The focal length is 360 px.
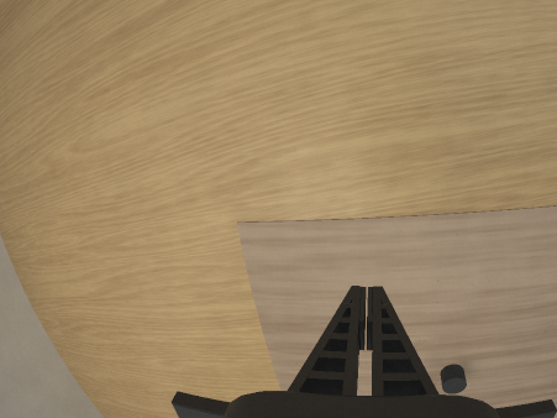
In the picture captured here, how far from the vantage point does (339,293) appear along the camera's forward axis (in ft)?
0.817

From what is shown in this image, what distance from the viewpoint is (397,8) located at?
0.176m

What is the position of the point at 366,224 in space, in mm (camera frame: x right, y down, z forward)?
(56, 10, 225)

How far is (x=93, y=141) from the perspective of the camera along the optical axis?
0.279 meters

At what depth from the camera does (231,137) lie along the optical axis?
0.236 m

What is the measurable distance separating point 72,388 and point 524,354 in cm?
57.4

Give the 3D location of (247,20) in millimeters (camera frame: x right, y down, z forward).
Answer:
(-25, -118, 207)

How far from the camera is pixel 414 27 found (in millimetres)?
177

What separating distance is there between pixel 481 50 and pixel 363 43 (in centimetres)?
7.1

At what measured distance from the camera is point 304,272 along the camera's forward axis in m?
0.251

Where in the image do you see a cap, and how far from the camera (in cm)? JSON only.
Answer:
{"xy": [453, 379], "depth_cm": 22.9}

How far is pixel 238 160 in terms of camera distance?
0.240m

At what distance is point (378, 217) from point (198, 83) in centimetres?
15.1

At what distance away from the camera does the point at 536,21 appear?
15.0cm
